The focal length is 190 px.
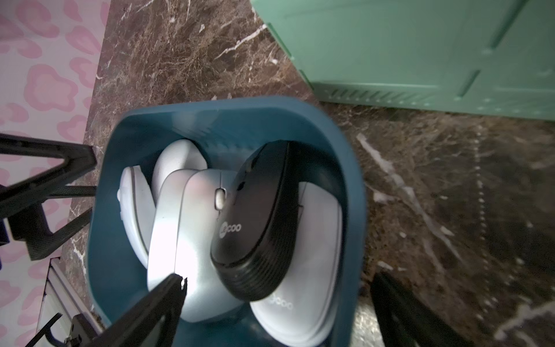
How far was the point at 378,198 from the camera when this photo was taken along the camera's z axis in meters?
0.125

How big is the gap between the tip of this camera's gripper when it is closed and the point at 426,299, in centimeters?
8.6

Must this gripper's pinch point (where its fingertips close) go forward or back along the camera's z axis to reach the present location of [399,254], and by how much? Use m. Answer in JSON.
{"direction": "forward", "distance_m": 0.022}

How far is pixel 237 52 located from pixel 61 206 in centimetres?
52.4

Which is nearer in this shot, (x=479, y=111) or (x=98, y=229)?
(x=479, y=111)

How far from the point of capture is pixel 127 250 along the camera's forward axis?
198 millimetres

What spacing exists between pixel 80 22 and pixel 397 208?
27.44 inches

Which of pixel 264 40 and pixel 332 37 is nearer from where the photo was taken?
pixel 332 37

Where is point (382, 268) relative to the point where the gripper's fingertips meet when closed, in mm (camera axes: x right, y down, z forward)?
(66, 4, 25)

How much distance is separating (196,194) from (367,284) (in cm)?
12.8

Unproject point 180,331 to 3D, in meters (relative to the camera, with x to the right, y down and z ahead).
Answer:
(-0.068, 0.105, 0.139)

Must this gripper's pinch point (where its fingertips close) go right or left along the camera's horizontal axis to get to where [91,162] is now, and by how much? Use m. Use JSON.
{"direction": "left", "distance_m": 0.126}

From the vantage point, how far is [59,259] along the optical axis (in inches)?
17.24

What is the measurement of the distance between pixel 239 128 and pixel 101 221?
0.548ft

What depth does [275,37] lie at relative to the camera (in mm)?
95

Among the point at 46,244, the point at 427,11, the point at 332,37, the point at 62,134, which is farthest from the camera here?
the point at 62,134

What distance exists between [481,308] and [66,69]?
2.355 feet

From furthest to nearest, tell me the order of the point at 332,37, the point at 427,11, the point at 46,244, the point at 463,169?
the point at 46,244 → the point at 463,169 → the point at 332,37 → the point at 427,11

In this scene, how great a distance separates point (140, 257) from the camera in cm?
16.6

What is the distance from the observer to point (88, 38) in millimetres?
452

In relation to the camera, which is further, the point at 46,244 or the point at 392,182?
the point at 46,244

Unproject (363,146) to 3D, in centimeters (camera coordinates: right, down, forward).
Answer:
(6.1, -1.8, 13.4)

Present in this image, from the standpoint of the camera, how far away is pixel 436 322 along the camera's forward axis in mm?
64

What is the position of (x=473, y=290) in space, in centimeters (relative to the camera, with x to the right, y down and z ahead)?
(10.2, 5.6, 9.9)

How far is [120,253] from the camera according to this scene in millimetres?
195

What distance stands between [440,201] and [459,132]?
38 mm

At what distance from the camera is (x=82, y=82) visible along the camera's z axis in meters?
0.459
